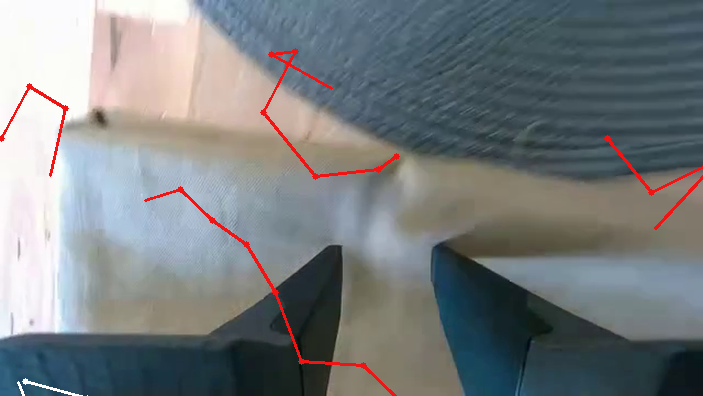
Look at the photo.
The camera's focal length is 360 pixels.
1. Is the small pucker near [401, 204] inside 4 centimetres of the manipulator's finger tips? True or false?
True
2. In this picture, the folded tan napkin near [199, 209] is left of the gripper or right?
Left
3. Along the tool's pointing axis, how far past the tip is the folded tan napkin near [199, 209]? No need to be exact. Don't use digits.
Three centimetres
